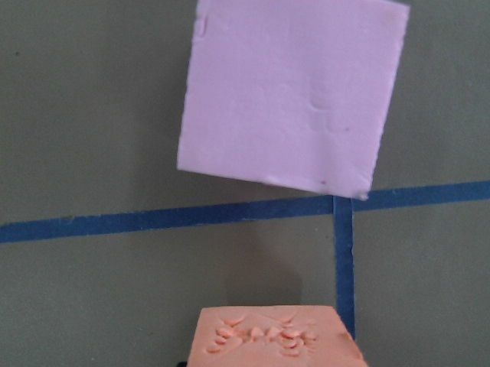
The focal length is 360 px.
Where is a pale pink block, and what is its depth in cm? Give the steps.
Pixel: (292, 78)
Opposite edges: (189, 71), (389, 102)
Size in the image = √((389 - 189)² + (102 - 71)²) = 202 px
Actual size ≈ 6.1 cm
Depth = focal length · actual size / size in the image = 360 · 6.1 / 202 = 10.9 cm
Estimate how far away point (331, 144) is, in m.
0.109
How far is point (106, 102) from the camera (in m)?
0.160
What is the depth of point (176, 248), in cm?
17.3
